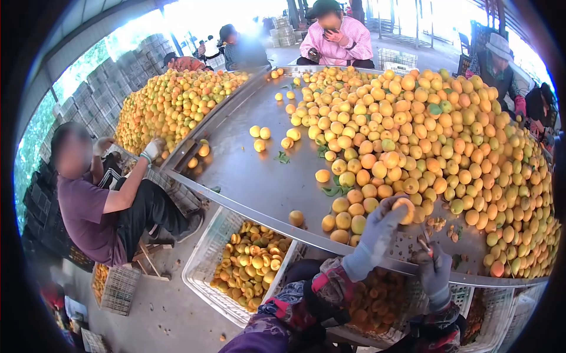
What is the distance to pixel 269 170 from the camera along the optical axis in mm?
622

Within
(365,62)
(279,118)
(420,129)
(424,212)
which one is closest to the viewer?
(424,212)

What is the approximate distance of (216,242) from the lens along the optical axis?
715mm

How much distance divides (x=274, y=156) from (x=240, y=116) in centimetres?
39.0

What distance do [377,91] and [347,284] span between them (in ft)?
1.901

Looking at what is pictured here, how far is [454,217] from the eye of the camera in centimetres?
36.0

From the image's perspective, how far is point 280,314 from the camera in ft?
0.803

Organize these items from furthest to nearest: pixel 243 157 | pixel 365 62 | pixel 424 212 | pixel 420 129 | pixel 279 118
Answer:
pixel 365 62 > pixel 279 118 > pixel 243 157 > pixel 420 129 > pixel 424 212

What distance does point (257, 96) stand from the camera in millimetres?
1017

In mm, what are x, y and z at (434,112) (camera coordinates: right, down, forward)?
(447, -206, 404)

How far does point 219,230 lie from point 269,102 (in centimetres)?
72.2

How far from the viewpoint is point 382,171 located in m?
0.440

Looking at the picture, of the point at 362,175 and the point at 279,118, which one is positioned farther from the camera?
the point at 279,118

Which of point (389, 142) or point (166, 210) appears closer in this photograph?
point (389, 142)

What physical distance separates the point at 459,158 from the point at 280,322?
0.648 m

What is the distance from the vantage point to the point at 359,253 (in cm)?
26.6

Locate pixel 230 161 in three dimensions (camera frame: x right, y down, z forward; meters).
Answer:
(-0.239, -0.067, 0.690)

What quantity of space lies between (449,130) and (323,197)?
497 mm

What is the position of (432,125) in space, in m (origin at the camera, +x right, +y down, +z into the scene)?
(0.450, -0.169, 0.431)

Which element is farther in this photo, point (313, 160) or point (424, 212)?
point (313, 160)

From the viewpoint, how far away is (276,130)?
75.5 cm

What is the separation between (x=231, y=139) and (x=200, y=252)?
20.17 inches

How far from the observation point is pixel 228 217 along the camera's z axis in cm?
76.7
